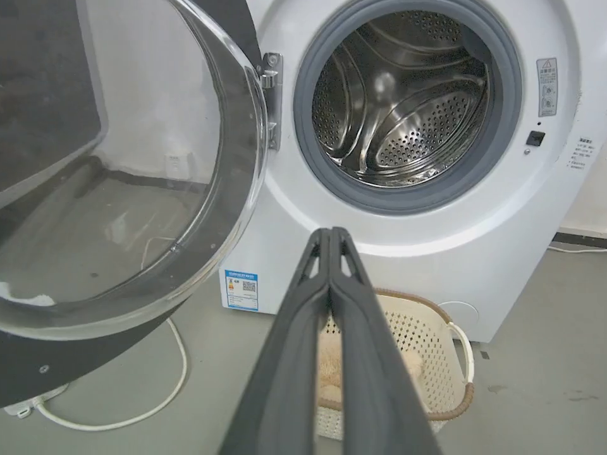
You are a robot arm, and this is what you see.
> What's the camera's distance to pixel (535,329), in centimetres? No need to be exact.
73cm
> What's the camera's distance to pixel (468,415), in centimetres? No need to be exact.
56cm
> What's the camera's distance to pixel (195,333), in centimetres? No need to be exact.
69cm
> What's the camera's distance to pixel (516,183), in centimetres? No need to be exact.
47cm
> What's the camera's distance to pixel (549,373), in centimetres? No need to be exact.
63cm
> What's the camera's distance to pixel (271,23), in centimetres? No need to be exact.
42cm
